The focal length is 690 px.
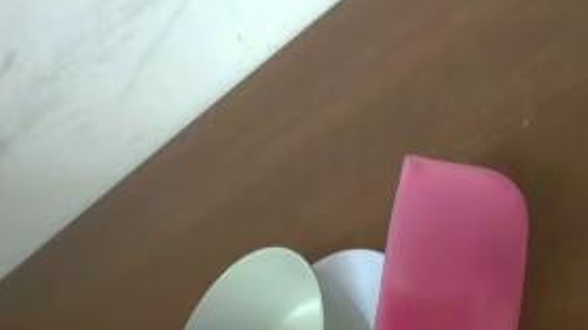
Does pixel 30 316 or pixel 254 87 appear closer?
pixel 254 87

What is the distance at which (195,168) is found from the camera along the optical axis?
0.684 metres

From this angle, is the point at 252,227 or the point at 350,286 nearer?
the point at 350,286

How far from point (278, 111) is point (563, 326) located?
1.189 feet

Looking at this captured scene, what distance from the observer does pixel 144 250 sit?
686 millimetres

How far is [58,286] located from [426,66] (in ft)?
1.779

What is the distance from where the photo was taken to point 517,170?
36.4 cm

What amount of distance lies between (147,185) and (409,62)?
0.369 m

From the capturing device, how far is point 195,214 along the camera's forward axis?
0.637 metres

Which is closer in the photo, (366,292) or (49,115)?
(366,292)

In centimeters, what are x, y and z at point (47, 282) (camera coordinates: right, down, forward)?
(-29.0, 14.2, 85.4)

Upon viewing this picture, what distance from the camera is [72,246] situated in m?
0.840

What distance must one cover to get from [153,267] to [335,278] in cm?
32.1

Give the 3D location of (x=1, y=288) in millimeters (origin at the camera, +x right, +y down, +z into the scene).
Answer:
(-394, 170, 978)

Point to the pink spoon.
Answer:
(447, 280)

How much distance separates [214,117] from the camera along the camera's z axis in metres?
0.707

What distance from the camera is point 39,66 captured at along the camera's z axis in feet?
2.319

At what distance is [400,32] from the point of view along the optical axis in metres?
0.521
